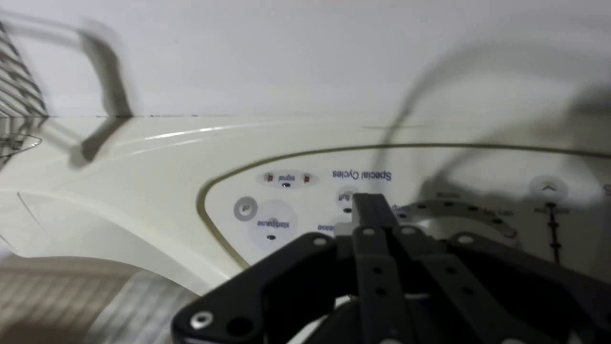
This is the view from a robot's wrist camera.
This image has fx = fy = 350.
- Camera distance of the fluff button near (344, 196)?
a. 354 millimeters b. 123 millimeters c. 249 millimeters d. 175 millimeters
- c. 249 millimeters
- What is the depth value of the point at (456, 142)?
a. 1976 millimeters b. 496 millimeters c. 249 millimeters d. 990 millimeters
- c. 249 millimeters
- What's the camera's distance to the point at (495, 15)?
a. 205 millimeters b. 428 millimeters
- a. 205 millimeters
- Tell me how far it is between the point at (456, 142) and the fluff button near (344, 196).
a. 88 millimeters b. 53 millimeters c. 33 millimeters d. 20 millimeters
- a. 88 millimeters
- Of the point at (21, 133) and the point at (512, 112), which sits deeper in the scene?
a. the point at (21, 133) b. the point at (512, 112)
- a. the point at (21, 133)
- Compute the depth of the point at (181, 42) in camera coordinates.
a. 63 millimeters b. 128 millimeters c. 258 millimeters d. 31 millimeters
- c. 258 millimeters
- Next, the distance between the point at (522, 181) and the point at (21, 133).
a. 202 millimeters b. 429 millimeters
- b. 429 millimeters
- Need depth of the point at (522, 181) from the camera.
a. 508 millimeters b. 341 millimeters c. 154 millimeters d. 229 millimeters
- d. 229 millimeters
